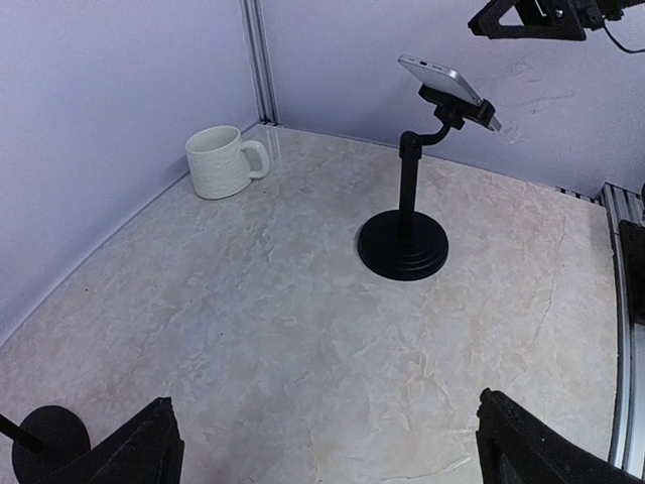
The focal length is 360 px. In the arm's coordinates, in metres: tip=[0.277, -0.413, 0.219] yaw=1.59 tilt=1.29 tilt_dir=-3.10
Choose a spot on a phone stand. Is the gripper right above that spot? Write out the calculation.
Phone stand: at (403, 242)
Spot straight below the gripper: below the picture
Gap right in the picture: about 0.080 m
Gap up in the picture: about 0.274 m
Picture right, in the arm's axes = (cos(yaw), sin(yaw)) = (cos(1.59), sin(1.59)) = (-0.019, 1.000)
Picture up, in the arm's axes = (-sin(yaw), cos(yaw)) = (-1.000, -0.019)
Move = gap right * picture right + gap up * picture up = 0.080 * (-0.019, 1.000) + 0.274 * (-1.000, -0.019) = (-0.276, 0.075) m
Goal = tip + move = (0.277, -0.413) + (-0.276, 0.075) = (0.001, -0.338) m
Distance to move = sqrt((-0.276)^2 + 0.075^2) = 0.286 m
Lined up (within 0.02 m)? 0.286 >= 0.02, so no
